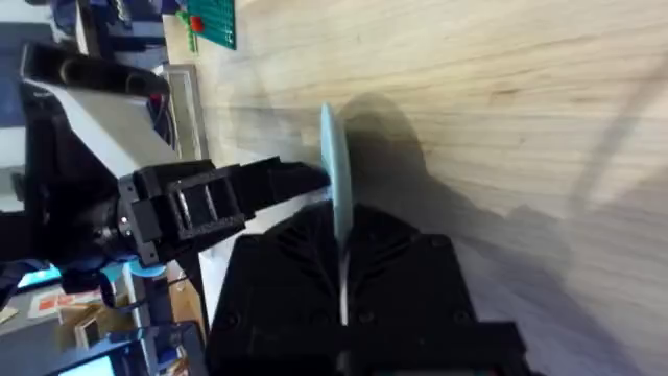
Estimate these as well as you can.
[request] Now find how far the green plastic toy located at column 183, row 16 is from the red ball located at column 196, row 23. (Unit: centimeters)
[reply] 7
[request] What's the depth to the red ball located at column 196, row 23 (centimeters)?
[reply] 45
